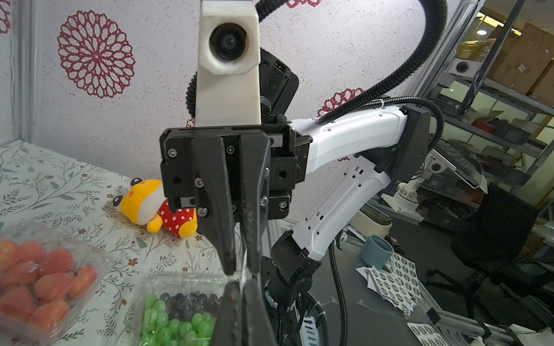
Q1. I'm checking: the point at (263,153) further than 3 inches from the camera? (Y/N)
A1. Y.

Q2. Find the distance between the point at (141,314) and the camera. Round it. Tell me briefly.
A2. Its depth is about 13 inches.

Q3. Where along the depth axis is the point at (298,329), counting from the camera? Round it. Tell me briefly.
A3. It's 19 inches away.

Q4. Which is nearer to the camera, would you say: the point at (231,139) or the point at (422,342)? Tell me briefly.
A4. The closer one is the point at (231,139).

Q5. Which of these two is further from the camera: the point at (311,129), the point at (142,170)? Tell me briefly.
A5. My answer is the point at (142,170).

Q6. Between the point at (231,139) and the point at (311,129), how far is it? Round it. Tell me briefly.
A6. My estimate is 6 inches.

